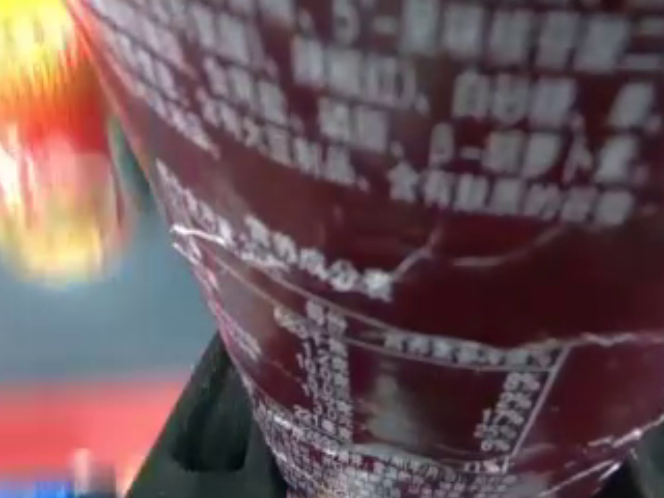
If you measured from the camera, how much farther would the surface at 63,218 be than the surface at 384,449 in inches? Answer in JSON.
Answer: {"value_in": 7.6}
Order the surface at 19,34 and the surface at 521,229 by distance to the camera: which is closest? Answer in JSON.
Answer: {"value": "surface at 521,229"}
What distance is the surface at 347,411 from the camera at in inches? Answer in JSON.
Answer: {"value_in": 2.5}
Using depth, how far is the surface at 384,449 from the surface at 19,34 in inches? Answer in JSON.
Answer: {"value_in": 7.9}
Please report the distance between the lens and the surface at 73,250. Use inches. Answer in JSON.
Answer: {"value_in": 10.8}
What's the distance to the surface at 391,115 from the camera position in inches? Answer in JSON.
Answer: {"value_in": 1.5}
